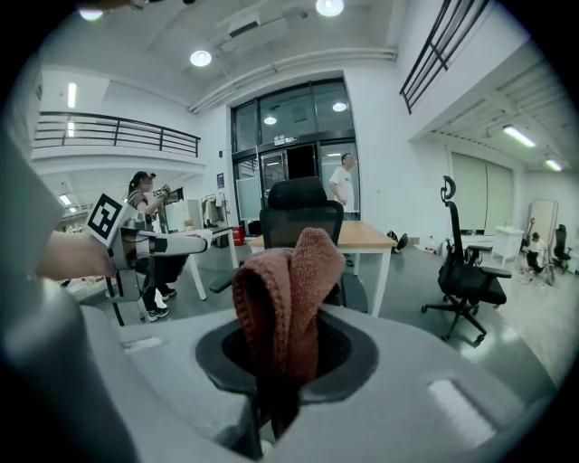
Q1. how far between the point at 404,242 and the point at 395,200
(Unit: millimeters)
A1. Approximately 939 millimeters.

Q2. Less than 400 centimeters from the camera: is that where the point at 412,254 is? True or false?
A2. True.

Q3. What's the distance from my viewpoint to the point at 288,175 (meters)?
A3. Approximately 3.316 meters.

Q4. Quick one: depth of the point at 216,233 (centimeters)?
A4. Approximately 158.9 centimeters.

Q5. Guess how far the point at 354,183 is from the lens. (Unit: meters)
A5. Approximately 2.950 meters.

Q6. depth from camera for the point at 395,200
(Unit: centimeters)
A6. Approximately 242.5 centimeters.

